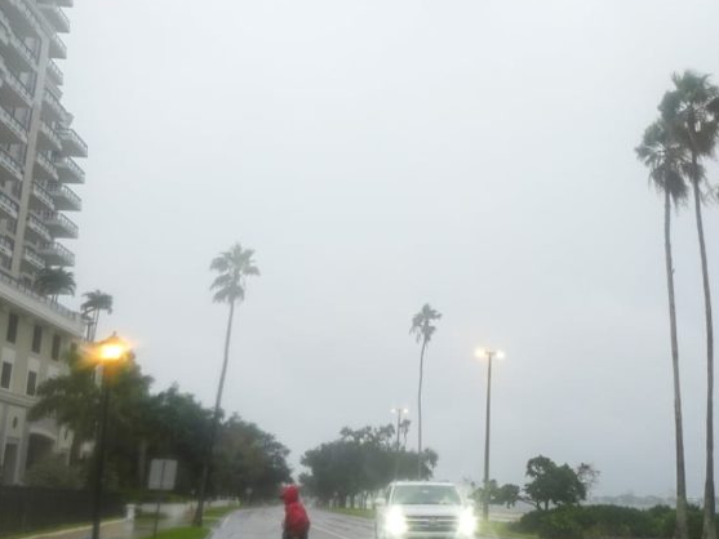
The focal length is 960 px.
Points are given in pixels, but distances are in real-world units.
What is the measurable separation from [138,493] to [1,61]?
1218 inches

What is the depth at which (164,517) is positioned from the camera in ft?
190

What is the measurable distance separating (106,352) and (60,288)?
59.8m

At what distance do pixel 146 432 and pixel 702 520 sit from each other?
44361mm

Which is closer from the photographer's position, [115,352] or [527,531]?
[115,352]

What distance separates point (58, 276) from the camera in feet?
234

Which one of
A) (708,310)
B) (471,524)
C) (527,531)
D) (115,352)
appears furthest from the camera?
(527,531)

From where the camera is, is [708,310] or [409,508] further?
[708,310]

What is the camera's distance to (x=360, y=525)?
178 ft

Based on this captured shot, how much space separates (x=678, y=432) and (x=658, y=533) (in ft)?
18.5

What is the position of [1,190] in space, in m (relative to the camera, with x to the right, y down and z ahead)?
(-21.98, -4.87, 62.06)

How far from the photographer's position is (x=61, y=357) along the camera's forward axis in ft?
199

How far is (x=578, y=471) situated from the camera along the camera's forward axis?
44855mm

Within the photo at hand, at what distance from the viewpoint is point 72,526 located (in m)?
36.0

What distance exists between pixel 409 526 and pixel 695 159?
1981cm

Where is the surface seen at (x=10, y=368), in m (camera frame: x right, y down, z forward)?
(-18.60, 5.34, 53.54)

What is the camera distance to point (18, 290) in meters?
53.5

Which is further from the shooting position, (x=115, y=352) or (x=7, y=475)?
(x=7, y=475)

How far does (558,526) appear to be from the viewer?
36887 mm

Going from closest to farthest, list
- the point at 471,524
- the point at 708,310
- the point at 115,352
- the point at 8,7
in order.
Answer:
the point at 115,352 → the point at 471,524 → the point at 708,310 → the point at 8,7

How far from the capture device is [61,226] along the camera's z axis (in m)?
72.8

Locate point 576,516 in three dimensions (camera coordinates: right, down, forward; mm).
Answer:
(8634, 9843, 37538)

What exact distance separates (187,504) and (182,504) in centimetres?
42
